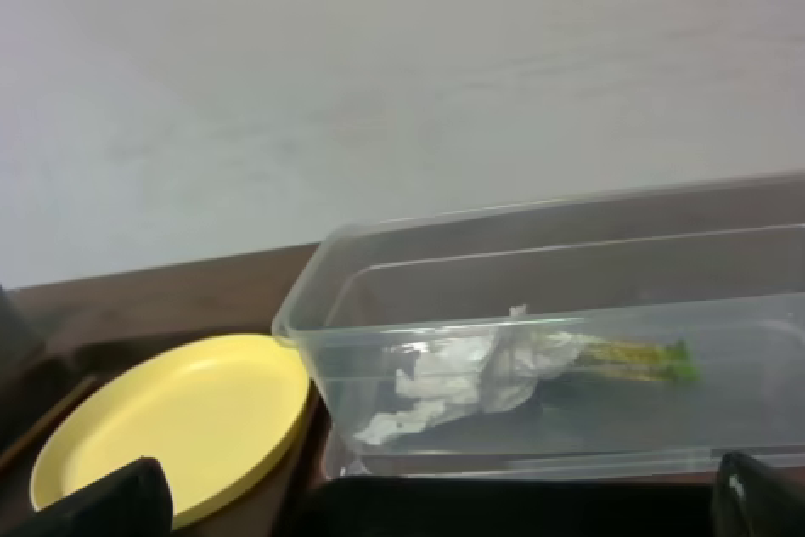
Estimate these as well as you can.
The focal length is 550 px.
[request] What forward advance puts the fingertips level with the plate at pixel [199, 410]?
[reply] About 26.1 cm.
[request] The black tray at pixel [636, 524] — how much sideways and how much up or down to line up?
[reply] Right by 9.2 cm, then down by 12.1 cm.
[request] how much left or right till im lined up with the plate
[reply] Left by 17.1 cm.
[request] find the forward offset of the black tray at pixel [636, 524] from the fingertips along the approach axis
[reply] About 11.2 cm.
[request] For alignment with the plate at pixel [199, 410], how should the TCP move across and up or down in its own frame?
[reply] Left by 17.1 cm, then down by 16.7 cm.
